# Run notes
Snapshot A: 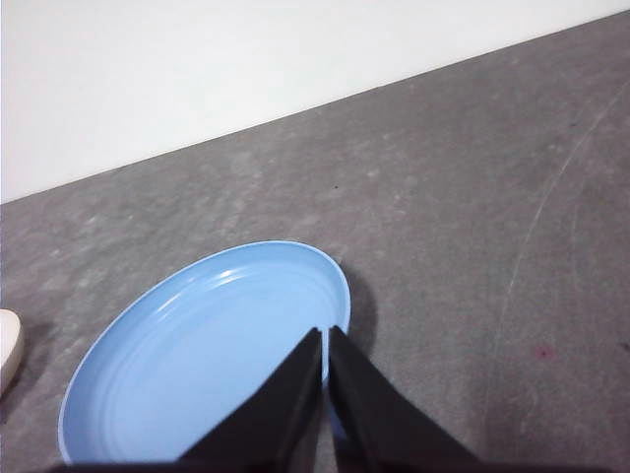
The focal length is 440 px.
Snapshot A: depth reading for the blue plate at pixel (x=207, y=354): 31.0 centimeters.
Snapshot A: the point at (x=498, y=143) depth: 42.2 centimeters.
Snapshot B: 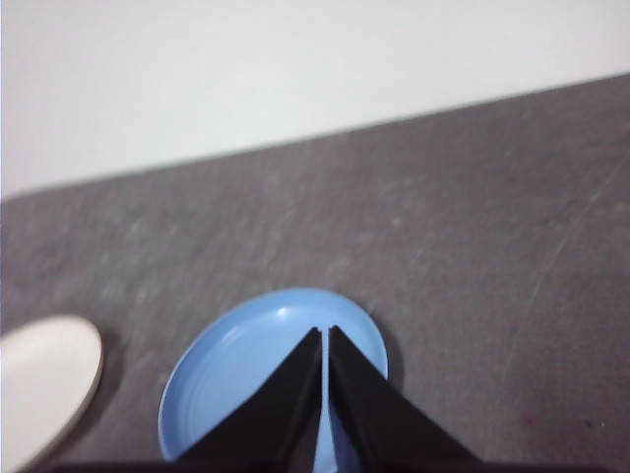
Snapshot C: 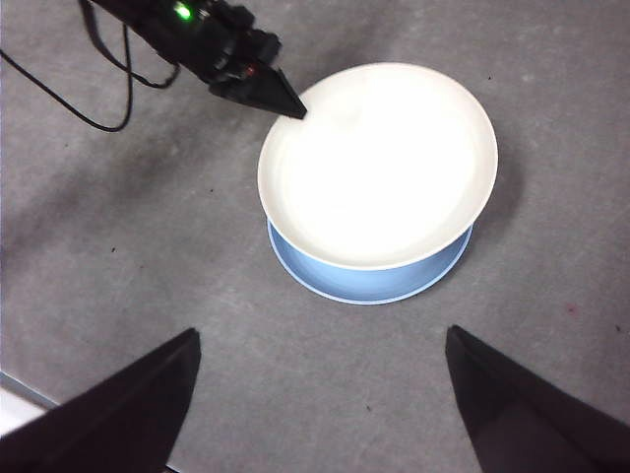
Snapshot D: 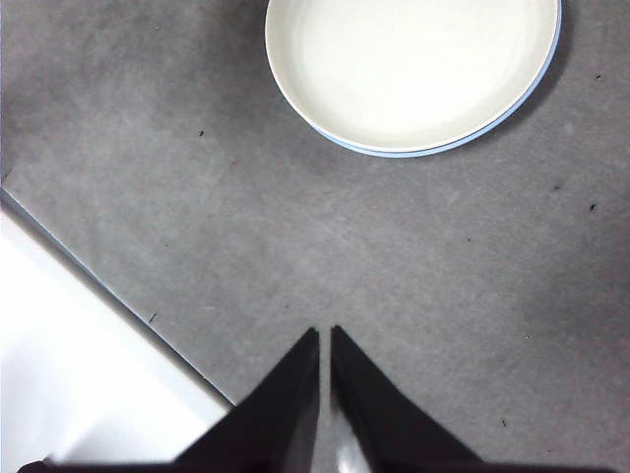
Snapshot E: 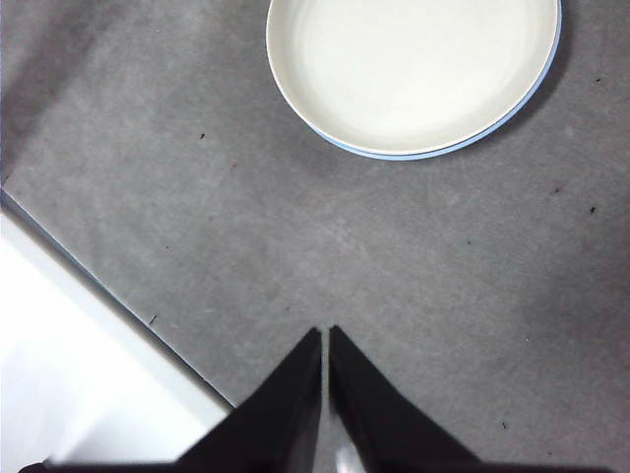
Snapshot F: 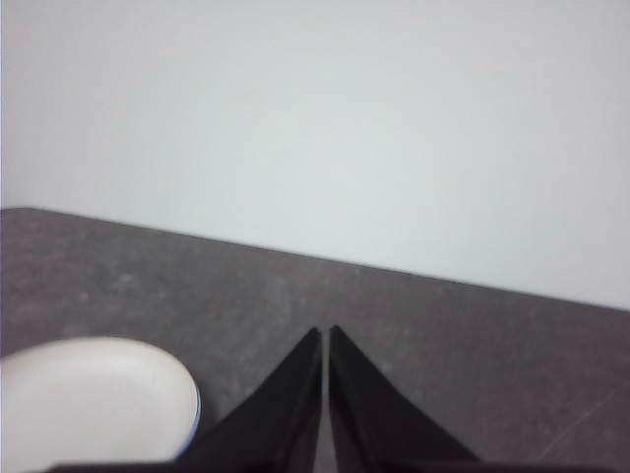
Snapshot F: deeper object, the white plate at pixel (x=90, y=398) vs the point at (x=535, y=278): The point at (x=535, y=278).
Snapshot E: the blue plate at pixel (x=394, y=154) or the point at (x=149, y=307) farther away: The point at (x=149, y=307).
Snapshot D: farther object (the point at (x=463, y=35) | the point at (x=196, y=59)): The point at (x=196, y=59).
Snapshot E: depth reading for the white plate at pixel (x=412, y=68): 33.5 centimeters.
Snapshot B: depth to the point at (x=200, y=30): 67.6 centimeters.
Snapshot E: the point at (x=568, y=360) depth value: 27.5 centimeters.
